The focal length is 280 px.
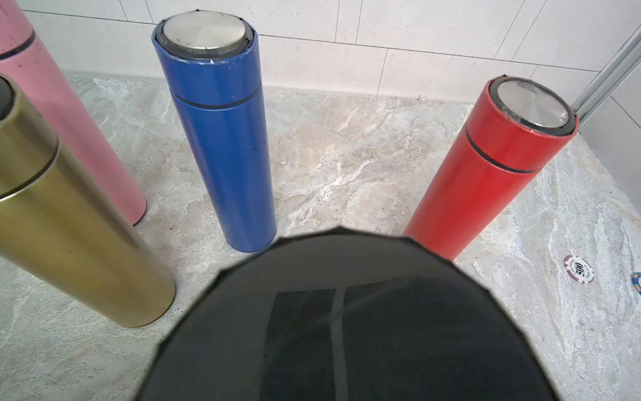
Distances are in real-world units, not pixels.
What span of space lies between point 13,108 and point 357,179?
0.34 meters

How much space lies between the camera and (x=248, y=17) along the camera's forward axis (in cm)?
48.5

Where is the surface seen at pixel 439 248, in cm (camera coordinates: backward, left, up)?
(-27.7, -12.2, -4.7)

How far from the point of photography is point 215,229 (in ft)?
1.19

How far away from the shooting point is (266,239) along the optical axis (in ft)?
1.14

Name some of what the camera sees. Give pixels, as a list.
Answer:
- black thermos (342, 351)

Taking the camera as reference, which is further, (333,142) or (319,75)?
(319,75)

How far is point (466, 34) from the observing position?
498mm

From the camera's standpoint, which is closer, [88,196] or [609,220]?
[88,196]

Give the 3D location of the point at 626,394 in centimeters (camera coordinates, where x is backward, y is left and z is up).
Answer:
(-27.4, -34.1, -20.1)

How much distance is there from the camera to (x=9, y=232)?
0.16 meters

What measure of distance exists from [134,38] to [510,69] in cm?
67.5

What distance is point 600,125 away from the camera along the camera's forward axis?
21.57 inches

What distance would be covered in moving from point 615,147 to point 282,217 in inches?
25.79

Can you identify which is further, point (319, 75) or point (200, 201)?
point (319, 75)

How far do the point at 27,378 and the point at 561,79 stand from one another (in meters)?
0.89

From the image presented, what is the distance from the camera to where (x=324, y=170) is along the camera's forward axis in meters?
0.43

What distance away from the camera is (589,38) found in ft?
1.64
